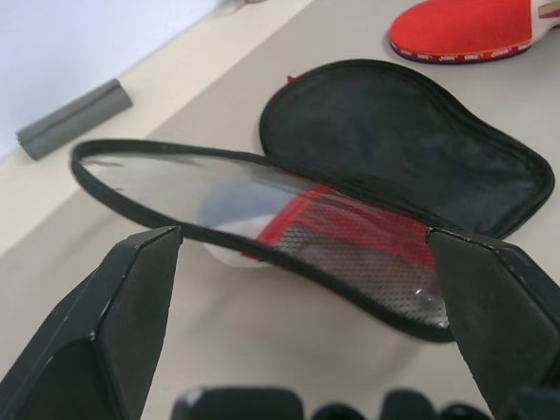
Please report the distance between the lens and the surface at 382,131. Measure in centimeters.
34.8cm

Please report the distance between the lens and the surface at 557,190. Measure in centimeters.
27.1cm

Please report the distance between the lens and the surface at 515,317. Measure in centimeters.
6.9cm

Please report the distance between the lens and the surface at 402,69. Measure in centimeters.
40.5cm

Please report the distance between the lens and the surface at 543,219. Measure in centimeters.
26.1cm

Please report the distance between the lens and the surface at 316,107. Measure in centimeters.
40.1cm

